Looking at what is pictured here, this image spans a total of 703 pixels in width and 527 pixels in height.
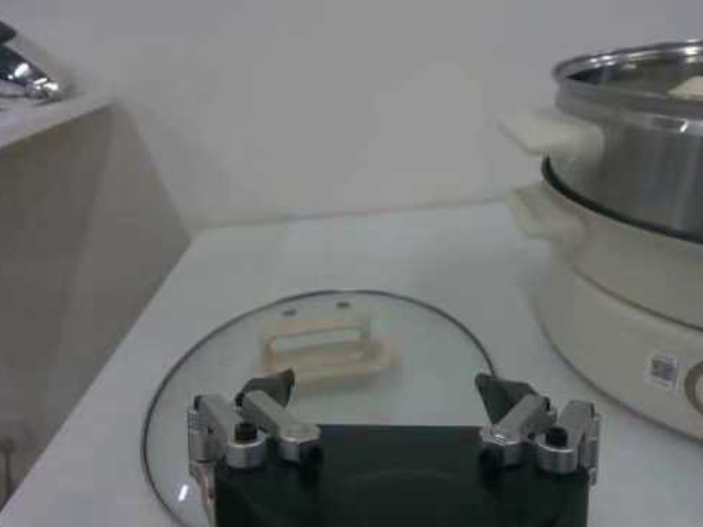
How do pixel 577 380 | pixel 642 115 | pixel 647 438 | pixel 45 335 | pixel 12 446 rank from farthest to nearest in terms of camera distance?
pixel 12 446 > pixel 45 335 > pixel 577 380 > pixel 647 438 > pixel 642 115

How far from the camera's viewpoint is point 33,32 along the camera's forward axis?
616 mm

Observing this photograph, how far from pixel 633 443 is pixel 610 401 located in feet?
0.123

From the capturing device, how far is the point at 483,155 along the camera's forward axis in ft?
2.146

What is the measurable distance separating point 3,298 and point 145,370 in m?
0.535

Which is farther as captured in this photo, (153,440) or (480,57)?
(480,57)

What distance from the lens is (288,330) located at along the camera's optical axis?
0.374 m

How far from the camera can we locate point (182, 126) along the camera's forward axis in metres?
0.663

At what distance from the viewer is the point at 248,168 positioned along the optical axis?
68.5 cm

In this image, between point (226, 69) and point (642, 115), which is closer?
point (642, 115)

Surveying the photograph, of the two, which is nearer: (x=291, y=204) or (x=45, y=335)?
(x=291, y=204)

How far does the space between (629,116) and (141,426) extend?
416mm

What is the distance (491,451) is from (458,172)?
1.872 ft

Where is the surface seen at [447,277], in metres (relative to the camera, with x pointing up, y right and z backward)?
(-0.015, 0.108, -0.526)

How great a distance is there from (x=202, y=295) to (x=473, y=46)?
454 millimetres

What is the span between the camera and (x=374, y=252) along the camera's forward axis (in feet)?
1.943

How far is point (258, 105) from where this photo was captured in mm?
643

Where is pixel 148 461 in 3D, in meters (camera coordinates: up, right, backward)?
(-0.148, -0.151, -0.354)

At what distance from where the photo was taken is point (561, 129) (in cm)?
29.5

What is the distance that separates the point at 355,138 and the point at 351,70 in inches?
3.44

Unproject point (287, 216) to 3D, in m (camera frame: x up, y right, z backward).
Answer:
(0.070, -0.096, -0.714)

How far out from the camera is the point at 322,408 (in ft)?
1.246

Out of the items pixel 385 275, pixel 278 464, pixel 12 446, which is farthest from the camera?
pixel 12 446
